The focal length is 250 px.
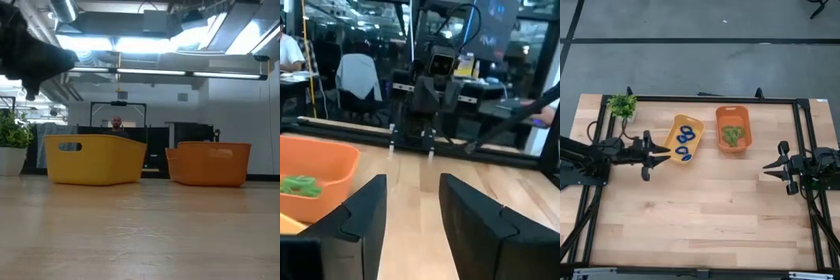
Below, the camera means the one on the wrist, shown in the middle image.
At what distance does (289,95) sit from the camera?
2.143 metres

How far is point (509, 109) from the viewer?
4.203ft

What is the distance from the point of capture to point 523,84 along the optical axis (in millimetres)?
4134

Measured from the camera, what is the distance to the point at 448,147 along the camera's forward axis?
2.338ft

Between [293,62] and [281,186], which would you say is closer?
[281,186]

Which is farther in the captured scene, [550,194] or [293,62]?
[293,62]

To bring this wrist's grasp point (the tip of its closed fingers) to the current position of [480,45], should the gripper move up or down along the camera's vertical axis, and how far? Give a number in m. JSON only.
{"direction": "up", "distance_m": 0.556}

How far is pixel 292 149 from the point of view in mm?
432

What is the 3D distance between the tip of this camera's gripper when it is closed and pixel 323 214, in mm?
277

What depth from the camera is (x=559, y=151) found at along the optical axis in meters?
0.690

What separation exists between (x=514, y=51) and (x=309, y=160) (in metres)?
4.138

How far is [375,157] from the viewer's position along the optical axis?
2.028 feet

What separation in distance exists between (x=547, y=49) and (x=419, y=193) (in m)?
4.234

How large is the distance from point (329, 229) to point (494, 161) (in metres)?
0.699

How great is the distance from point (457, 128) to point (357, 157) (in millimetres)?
867

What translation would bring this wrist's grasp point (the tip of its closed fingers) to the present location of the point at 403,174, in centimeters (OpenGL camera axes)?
(-3.2, -5.6, -44.7)

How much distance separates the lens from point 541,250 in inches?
1.84

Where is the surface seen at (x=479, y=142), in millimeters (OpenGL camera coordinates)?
(161, -6, -726)

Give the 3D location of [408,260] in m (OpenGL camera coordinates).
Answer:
(-0.016, -0.158, -0.327)

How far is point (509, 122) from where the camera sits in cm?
71.0

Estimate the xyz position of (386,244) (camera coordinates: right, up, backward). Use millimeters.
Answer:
(-48, -146, -345)

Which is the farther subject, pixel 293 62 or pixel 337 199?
pixel 293 62

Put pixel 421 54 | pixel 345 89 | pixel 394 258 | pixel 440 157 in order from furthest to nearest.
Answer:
pixel 345 89 > pixel 440 157 > pixel 421 54 > pixel 394 258

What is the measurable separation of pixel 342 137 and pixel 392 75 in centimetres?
27.9

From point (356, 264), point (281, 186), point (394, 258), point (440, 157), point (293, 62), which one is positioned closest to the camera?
point (356, 264)

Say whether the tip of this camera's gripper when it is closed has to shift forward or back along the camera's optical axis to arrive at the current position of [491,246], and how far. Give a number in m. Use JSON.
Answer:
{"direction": "back", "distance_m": 0.047}

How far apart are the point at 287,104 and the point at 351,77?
39.66 inches
